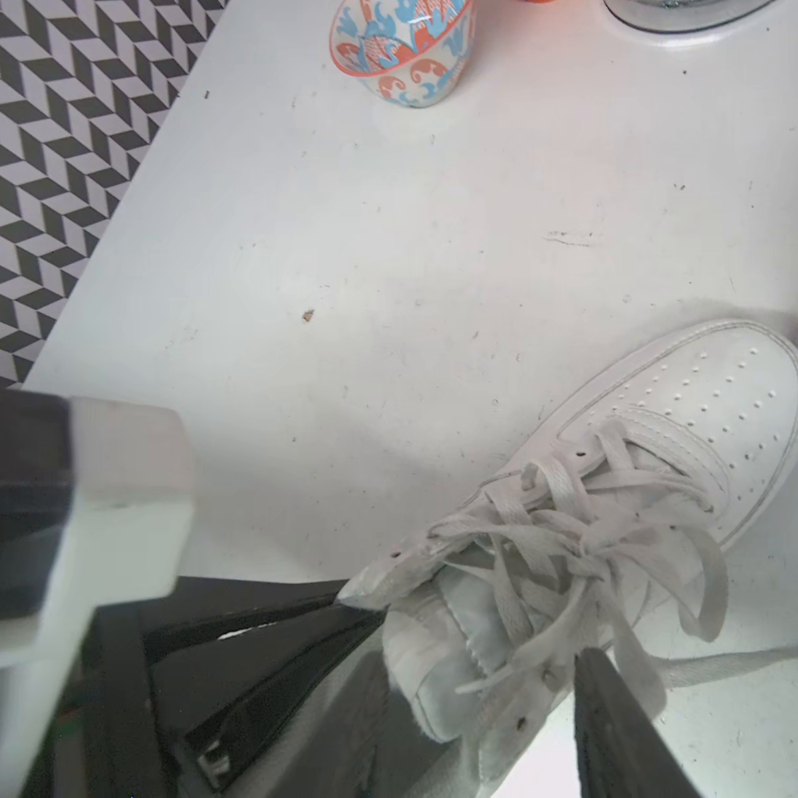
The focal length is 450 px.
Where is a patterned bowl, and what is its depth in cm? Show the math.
Location: (399, 42)
Edges: (330, 53), (469, 53)
Apparent size = 469 - 330 = 139 px
Real size ≈ 10.5 cm
Depth = focal length * real size / apparent size = 450 * 10.5 / 139 = 34.0 cm
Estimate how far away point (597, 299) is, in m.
0.260
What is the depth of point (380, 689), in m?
0.085
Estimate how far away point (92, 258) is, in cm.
47.0
